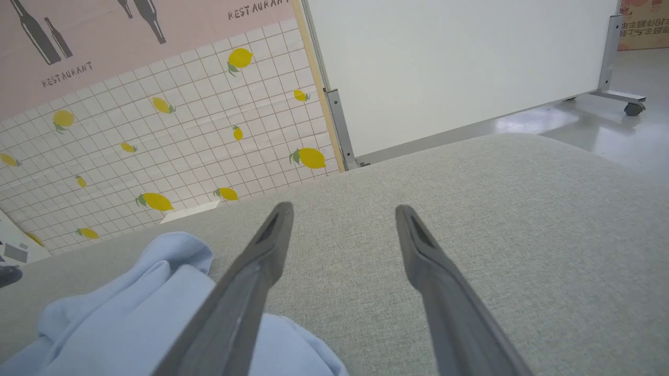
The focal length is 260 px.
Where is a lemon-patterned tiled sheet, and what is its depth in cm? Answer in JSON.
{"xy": [198, 131], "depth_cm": 82.6}
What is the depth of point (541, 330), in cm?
15.4
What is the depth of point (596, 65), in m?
0.98
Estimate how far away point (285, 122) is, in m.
0.84
